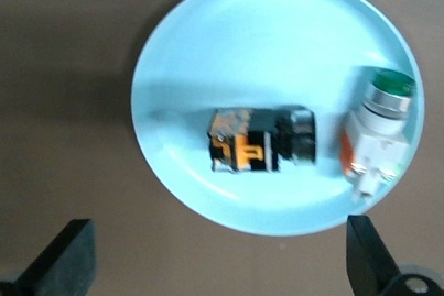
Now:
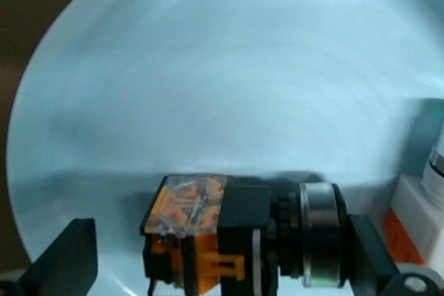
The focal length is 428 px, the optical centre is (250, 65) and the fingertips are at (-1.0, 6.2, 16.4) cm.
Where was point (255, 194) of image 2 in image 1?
[267, 116]
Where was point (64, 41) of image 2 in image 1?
[160, 33]
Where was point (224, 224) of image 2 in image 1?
[251, 131]
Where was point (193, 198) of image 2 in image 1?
[233, 119]
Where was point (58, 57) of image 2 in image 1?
[157, 42]
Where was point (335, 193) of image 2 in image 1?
[312, 116]
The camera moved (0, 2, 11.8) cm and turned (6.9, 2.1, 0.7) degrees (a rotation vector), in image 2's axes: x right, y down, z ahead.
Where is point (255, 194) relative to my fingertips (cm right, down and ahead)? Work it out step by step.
In image 1: (267, 116)
Lens distortion: small
Without the rotation = (267, 116) rotated by (-6.9, -2.1, -0.7) degrees = (252, 169)
Disparity in y = 169 - 194 = -25 px
Pixels from centre = 169 - 65 = 104 px
Depth = (focal length × move down - pixels from centre × move ahead) / disparity = (428 × 2 - 104 × 11.8) / (-25) = (856 - 1227.2) / (-25) = -371.2 / (-25) = 14.8 cm
Right of the camera = (x - centre x) × depth / focal length = (255 - 250) × 14.8 / 428 = 0.2 cm
Down from the camera = (y - centre y) × depth / focal length = (194 - 65) × 14.8 / 428 = 4.5 cm
Offset = (right, down, depth) - fingertips = (0.2, 4.5, 14.8) - (-1.0, 6.2, 16.4) = (1.2, -1.7, -1.6) cm
Would the fingertips close on that exact spot? maybe
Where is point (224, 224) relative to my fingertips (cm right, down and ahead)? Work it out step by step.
In image 1: (251, 131)
Lens distortion: small, but the point shifts too little to triangulate reliably
Depth ≈ 13.3 cm
Right of the camera = (x - centre x) × depth / focal length = (224 - 250) × 13.3 / 428 = -0.8 cm
Down from the camera = (y - centre y) × depth / focal length = (224 - 65) × 13.3 / 428 = 4.9 cm
Offset = (right, down, depth) - fingertips = (-0.8, 4.9, 13.3) - (-1.0, 6.2, 16.4) = (0.2, -1.3, -3.1) cm
Would the fingertips close on that exact spot? maybe
